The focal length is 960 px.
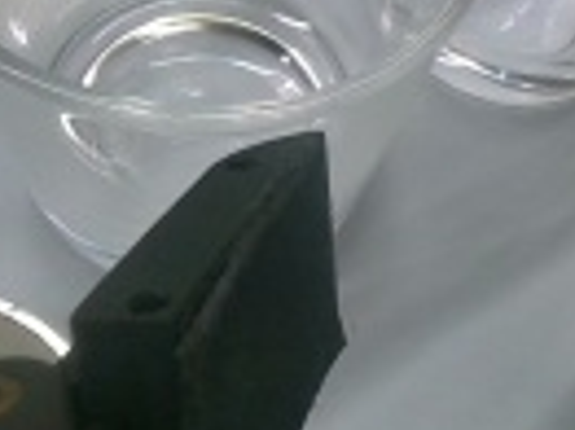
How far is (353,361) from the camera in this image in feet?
0.61

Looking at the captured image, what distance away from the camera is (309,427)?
0.18 meters

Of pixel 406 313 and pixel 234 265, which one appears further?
pixel 406 313

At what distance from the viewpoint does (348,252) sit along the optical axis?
7.61 inches

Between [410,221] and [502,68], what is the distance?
1.51 inches

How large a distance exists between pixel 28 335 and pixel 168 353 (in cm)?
9.2

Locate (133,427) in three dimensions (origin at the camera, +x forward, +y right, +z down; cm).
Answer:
(7.5, -1.0, 1.5)

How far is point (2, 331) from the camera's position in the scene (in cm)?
16.2

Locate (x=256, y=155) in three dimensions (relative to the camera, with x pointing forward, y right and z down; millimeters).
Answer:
(97, -3, -6)

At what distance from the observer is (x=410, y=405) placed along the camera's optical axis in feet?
0.60

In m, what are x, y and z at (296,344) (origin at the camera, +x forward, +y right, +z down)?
(0.094, 0.001, 0.012)

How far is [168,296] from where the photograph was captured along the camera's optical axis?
0.07 meters

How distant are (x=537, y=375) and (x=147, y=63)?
3.90 inches

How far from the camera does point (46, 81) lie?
0.11 meters

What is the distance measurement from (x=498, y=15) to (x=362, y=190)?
0.04 metres

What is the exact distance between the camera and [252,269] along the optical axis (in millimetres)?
82

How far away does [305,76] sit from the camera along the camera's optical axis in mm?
199
